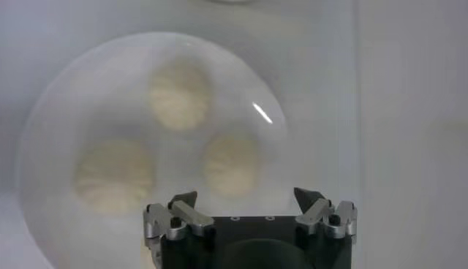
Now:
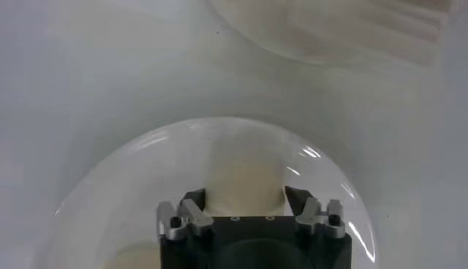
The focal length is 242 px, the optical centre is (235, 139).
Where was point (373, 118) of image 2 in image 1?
[260, 46]
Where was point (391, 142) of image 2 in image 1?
[274, 61]
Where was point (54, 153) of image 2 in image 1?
[13, 77]
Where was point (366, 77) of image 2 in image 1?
[250, 19]
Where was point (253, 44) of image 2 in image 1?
out of view
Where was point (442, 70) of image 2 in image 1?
[296, 15]
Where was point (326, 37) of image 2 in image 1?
out of view
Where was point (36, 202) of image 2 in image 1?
[3, 119]
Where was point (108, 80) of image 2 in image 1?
[55, 17]
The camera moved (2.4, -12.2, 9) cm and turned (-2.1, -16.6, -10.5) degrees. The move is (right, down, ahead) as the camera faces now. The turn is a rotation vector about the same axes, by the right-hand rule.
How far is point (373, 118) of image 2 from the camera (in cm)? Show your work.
Match in image 1: (260, 46)
Lens distortion: small
Without the rotation = (260, 46) rotated by (2.1, 16.6, 10.5) degrees = (356, 41)
Disparity in y = 41 - 118 = -77 px
Pixels from centre = 41 - 139 = -98 px
Depth = (focal length · move down - pixels from centre · move ahead) / disparity = (242 · (-12.2) - (-98) · 9) / (-77) = (-2952.4 - (-882)) / (-77) = -2070.4 / (-77) = 26.9 cm
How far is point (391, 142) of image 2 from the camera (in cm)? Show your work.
Match in image 1: (274, 61)
Lens distortion: small
Without the rotation = (274, 61) rotated by (2.1, 16.6, 10.5) degrees = (369, 59)
Disparity in y = 59 - 142 = -83 px
Pixels from centre = 59 - 139 = -80 px
Depth = (focal length · move down - pixels from centre · move ahead) / disparity = (242 · (-12.2) - (-80) · 9) / (-83) = (-2952.4 - (-720)) / (-83) = -2232.4 / (-83) = 26.9 cm
